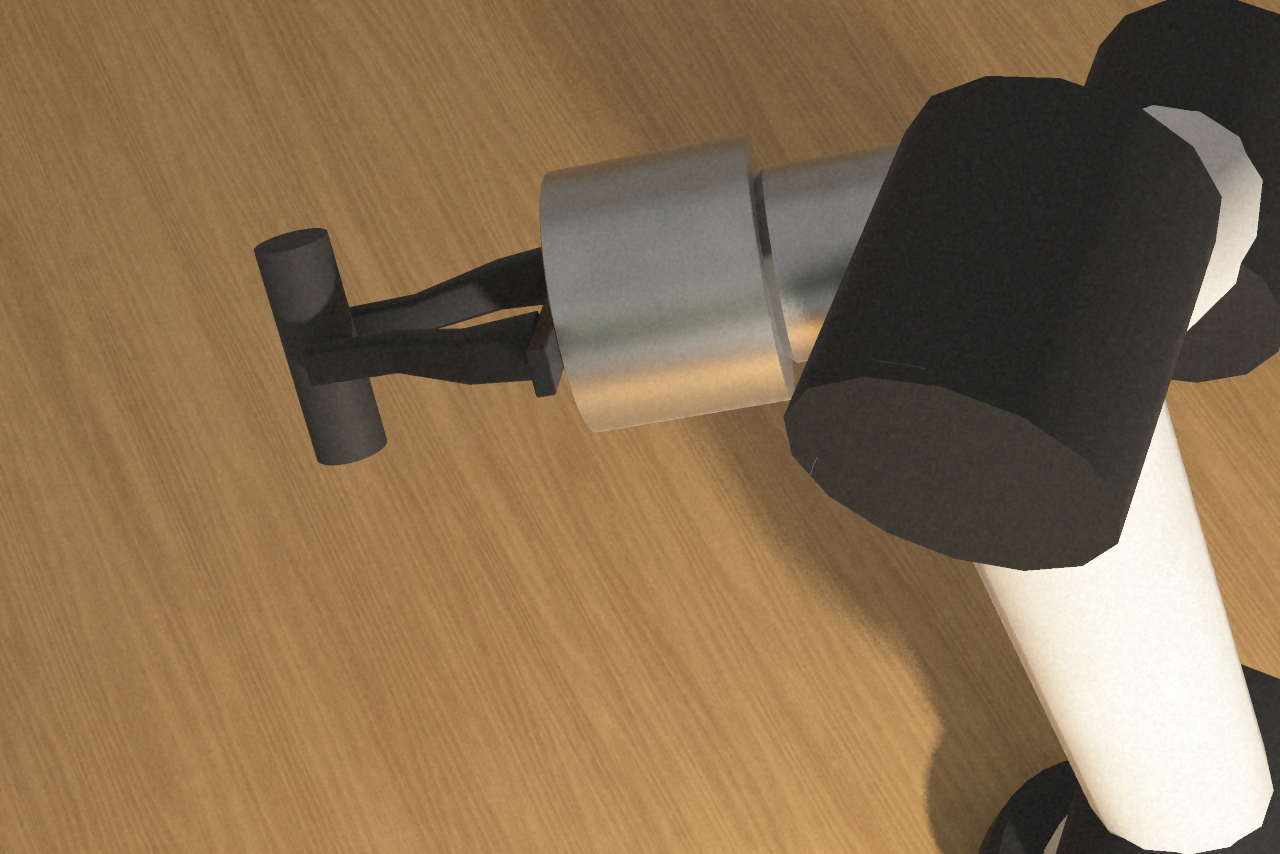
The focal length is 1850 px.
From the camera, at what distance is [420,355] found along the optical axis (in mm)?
557

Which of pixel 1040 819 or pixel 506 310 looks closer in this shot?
pixel 1040 819

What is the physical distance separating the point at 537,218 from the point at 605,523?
165 millimetres

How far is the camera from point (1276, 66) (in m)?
0.526

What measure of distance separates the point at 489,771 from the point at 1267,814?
321 millimetres

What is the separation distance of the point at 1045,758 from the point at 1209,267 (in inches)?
14.53

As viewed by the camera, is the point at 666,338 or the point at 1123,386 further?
the point at 666,338

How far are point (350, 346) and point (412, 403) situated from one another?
0.947ft

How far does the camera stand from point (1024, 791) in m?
0.745

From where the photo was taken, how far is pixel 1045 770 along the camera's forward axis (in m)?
0.751

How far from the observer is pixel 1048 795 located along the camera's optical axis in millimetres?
743

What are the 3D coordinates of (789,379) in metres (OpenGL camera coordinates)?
(0.046, 0.015, -0.569)

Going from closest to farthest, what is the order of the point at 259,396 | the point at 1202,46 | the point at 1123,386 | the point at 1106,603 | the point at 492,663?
1. the point at 1123,386
2. the point at 1106,603
3. the point at 1202,46
4. the point at 492,663
5. the point at 259,396

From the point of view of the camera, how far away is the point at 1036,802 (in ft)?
2.432

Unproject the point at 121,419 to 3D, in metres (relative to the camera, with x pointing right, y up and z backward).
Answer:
(-0.238, 0.003, -0.849)

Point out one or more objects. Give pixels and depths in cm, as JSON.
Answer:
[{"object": "cylinder", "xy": [316, 320], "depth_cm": 57.6}]

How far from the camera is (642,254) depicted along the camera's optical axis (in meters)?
0.535

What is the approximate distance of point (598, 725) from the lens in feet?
2.588
